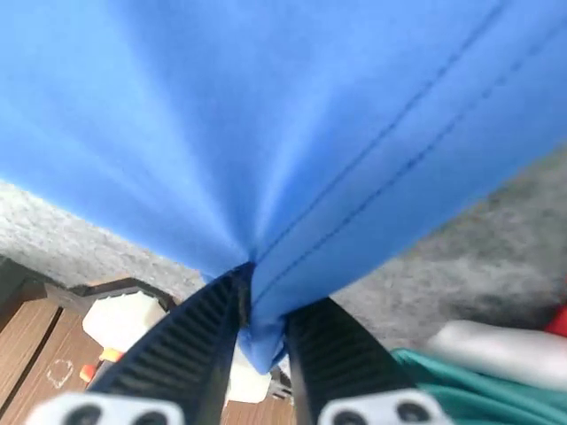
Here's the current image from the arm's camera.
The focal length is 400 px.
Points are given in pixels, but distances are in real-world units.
- Distance from point (140, 405) to point (80, 336)?
- 32.7 centimeters.
- What distance is point (140, 405) from the camera at?
- 7.5 centimeters.
- Could you estimate how far point (477, 219) is from the camera?
- 10.0 centimeters.
- From the camera, how far is point (80, 336)?
- 35.2 centimeters.
- what is distance between point (477, 219) and point (464, 229)
- 0.5 centimeters.
- Which of these two is further from the camera: point (189, 388), point (368, 313)?
- Point (368, 313).
